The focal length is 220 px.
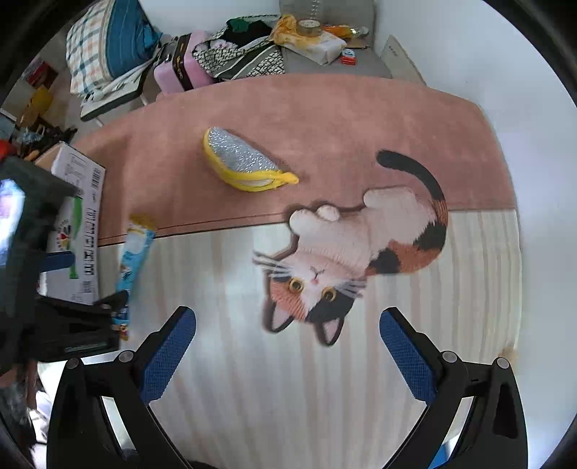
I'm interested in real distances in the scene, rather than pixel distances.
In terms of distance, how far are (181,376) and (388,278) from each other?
0.297 m

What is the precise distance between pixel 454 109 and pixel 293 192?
0.367m

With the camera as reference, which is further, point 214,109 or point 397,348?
point 214,109

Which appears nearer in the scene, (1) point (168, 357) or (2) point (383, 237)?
(1) point (168, 357)

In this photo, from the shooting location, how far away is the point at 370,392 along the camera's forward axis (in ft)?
0.763

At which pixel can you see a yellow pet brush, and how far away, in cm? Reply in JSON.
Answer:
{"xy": [245, 162], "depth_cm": 22.5}

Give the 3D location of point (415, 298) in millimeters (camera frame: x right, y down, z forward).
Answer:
(164, 69, 244)

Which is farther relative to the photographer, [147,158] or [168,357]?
[147,158]

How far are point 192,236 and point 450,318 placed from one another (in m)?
0.364

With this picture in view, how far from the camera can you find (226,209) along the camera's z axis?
255mm

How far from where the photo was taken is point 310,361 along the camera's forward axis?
23.9 centimetres

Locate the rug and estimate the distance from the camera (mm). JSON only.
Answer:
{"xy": [325, 119], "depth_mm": 265}

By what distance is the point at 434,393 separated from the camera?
0.052m

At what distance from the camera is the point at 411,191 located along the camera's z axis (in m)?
0.256

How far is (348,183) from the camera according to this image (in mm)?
257

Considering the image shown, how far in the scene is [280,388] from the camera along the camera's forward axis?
0.774 ft

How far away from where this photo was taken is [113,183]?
0.260 meters

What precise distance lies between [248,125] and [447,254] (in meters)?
0.323

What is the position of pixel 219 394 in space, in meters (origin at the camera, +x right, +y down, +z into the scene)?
(-0.089, 0.197, 0.234)
